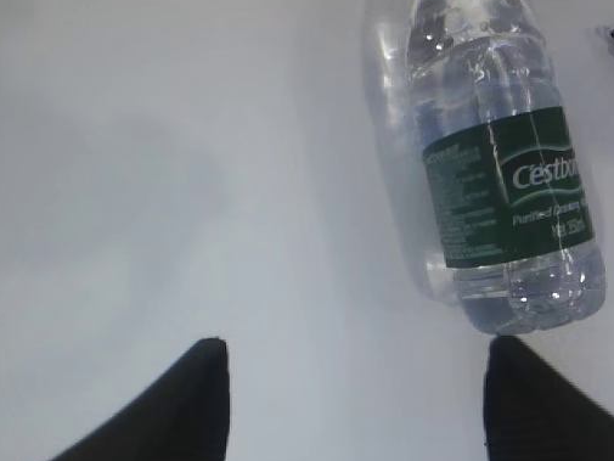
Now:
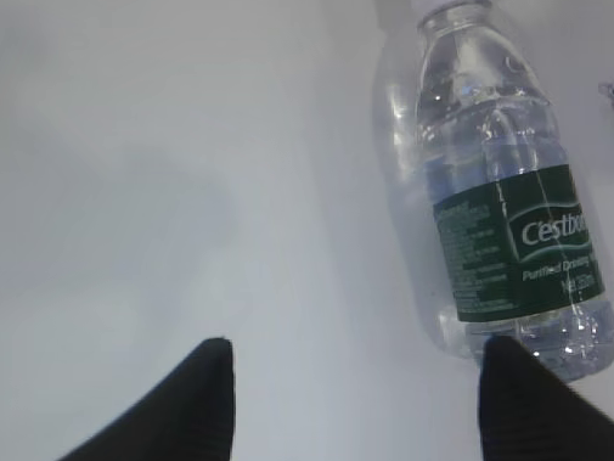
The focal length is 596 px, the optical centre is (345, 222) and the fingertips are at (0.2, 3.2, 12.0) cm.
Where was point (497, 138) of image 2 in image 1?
[490, 77]
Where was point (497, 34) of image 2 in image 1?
out of view
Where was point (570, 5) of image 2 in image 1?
out of view
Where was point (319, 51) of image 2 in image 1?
out of view
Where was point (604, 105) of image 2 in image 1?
[601, 48]
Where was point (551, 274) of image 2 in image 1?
[541, 218]
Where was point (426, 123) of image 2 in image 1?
[416, 63]
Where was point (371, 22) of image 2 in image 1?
out of view
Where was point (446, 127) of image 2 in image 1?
[438, 66]
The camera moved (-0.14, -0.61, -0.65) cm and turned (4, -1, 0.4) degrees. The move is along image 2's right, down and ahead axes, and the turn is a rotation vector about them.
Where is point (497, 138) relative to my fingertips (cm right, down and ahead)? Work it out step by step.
Same point in image 1: (490, 77)
Lens distortion: small
Without the rotation = (490, 77) rotated by (-4, 1, -0.4) degrees = (498, 119)
Parallax in y = 119 - 138 = -19 px
Pixels from centre = 119 - 222 = -103 px
Depth = (focal length * move down - pixels from centre * move ahead) / parallax = (596 * (-0.61) - (-103) * (-0.65)) / (-19) = (-363.56 - 66.95) / (-19) = -430.51 / (-19) = 22.7 cm
Right of the camera = (x - centre x) * depth / focal length = (497 - 345) * 22.7 / 596 = 5.8 cm
Down from the camera = (y - centre y) * depth / focal length = (138 - 222) * 22.7 / 596 = -3.2 cm
From the fingertips = (right, down, depth) - fingertips = (5.8, -3.2, 22.7) - (0.2, 3.2, 12.0) = (5.6, -6.4, 10.7) cm
Between the fingers? no
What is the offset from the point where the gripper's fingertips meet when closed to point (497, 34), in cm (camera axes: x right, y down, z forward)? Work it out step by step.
Same point in image 1: out of view, so can't triangulate
Depth by eye ~ 25.2 cm
Right of the camera = (x - centre x) * depth / focal length = (497 - 345) * 25.2 / 596 = 6.4 cm
Down from the camera = (y - centre y) * depth / focal length = (34 - 222) * 25.2 / 596 = -7.9 cm
From the fingertips = (right, down, depth) - fingertips = (6.4, -7.9, 25.2) - (0.2, 3.2, 12.0) = (6.2, -11.1, 13.2) cm
Between the fingers? no
